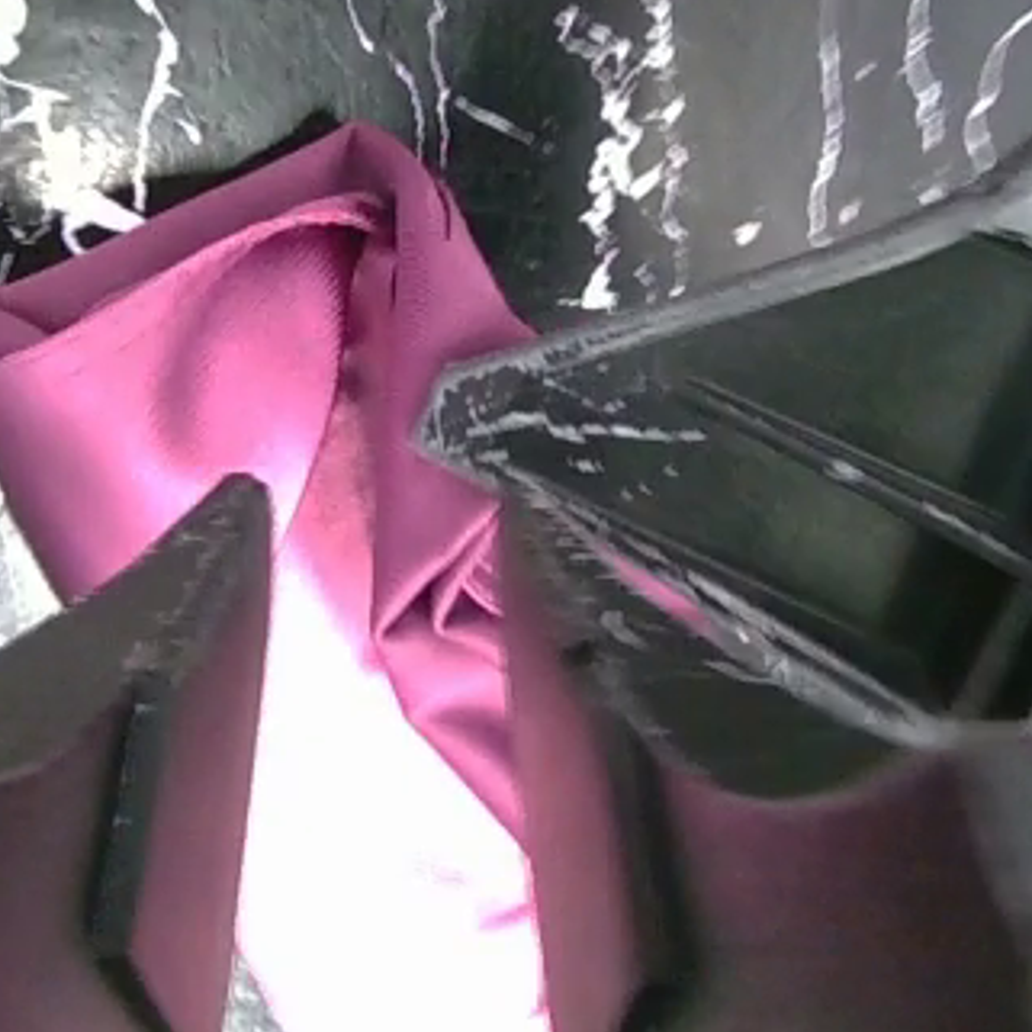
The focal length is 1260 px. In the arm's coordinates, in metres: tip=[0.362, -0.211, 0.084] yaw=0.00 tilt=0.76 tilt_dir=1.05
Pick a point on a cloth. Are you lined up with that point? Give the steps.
Cloth: pixel (268, 329)
Going straight down, the gripper lands at: (254, 406)
Offset right in the image ≈ 0.004 m
Offset up in the image ≈ 0.011 m
Image right, in the arm's axes = (cos(yaw), sin(yaw)) = (cos(0.00), sin(0.00)) = (1.000, 0.000)
Image up, in the arm's axes = (-sin(yaw), cos(yaw)) = (0.000, 1.000)
Move = offset right × image right + offset up × image up = 0.004 × (1.000, 0.000) + 0.011 × (0.000, 1.000) = (0.004, 0.011) m
New position = tip + move = (0.362, -0.211) + (0.004, 0.011) = (0.366, -0.200) m
Length of the move = √(0.004² + 0.011²) = 0.012 m
Lined up (within 0.02 m)? 0.012 < 0.02, so yes
